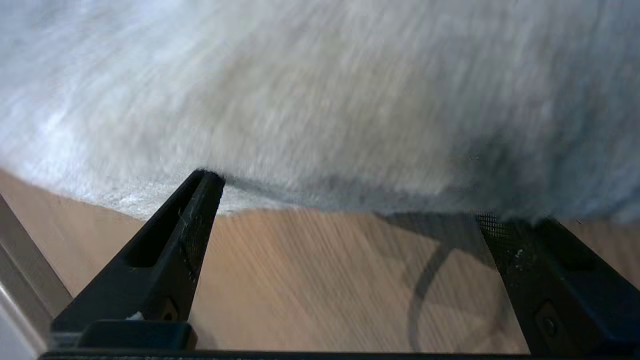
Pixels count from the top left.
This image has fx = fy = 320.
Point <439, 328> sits 0.16 m from the camera.
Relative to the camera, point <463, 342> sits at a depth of 0.16 m.
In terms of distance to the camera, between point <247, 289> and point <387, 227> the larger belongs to point <247, 289>.
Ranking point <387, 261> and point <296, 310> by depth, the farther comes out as point <296, 310>.
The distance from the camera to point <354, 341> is 0.20 m.
